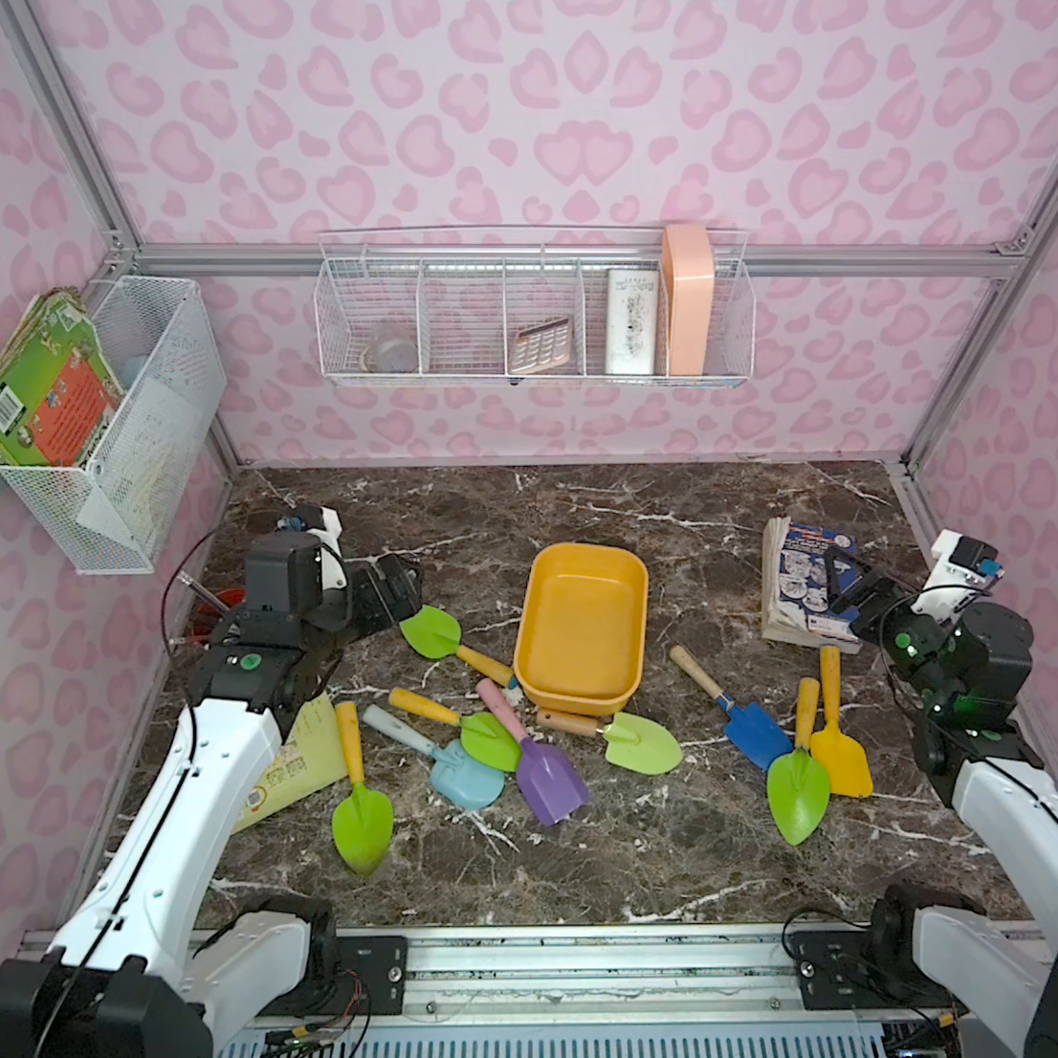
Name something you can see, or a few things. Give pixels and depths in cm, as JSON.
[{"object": "round clear object on shelf", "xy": [385, 354], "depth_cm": 94.8}, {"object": "white box on shelf", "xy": [632, 295], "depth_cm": 93.5}, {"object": "white papers in basket", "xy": [151, 430], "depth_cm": 87.4}, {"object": "pink box on shelf", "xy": [687, 256], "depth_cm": 83.3}, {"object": "green red book", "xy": [49, 396], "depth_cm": 73.3}, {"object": "purple shovel pink handle", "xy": [553, 786], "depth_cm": 86.8}]
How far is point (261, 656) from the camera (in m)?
0.560
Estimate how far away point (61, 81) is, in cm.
80.1
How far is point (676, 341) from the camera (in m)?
0.898
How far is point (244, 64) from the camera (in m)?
0.811
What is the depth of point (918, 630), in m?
0.714
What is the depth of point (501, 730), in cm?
90.5
